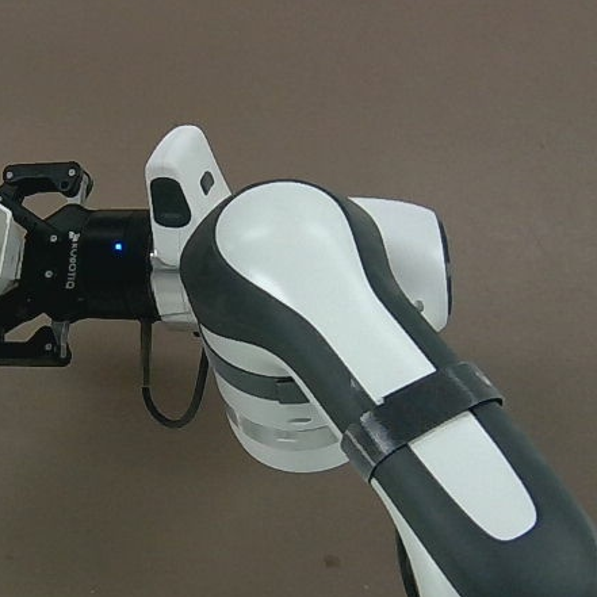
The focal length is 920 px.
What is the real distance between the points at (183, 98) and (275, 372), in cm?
48.8
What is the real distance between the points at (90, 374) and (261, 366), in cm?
41.0
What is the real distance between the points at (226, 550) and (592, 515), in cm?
33.5
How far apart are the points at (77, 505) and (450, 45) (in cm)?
55.9
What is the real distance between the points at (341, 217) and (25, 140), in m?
0.503
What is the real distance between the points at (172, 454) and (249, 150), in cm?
29.5
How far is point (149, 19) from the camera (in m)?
0.882
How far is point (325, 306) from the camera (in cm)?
41.9
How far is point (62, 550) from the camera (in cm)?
83.8
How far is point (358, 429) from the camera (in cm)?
39.1
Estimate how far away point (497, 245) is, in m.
0.859
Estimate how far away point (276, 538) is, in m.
0.840
